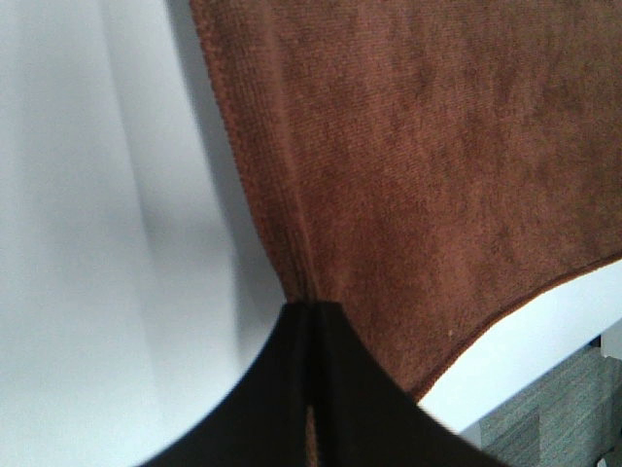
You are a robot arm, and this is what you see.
1. Which is closer to where the photo was taken from, the spot at (132, 28) or the towel at pixel (437, 166)? Reply in plain English.
It's the spot at (132, 28).
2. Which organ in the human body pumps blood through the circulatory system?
The heart.
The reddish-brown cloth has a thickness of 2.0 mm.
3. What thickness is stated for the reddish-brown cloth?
The stated thickness of the reddish-brown cloth is 2.0 mm.
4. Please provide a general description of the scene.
A reddish-brown cloth lies across a smooth, pale surface and extends toward the upper right. A dark gripper reaches in from the bottom edge, close to the edge of the cloth. A grey, textured area is visible in the lower right corner.
5. What's the z-distance of the spot at (66, 381) from the camera? A rough figure will do. Reply in plain English.
Close to 0.13m.
6. For this image, determine the depth of the spot at (192, 264). A rough figure will do. Reply in plain English.
About 0.14m.
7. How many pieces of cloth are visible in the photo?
There is one piece of cloth visible.
8. Tell me the distance between the camera and the spot at (442, 259). A rough figure will do. Reply in plain English.
The depth is 0.20m.
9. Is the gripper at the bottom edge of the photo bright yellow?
No, it is black.
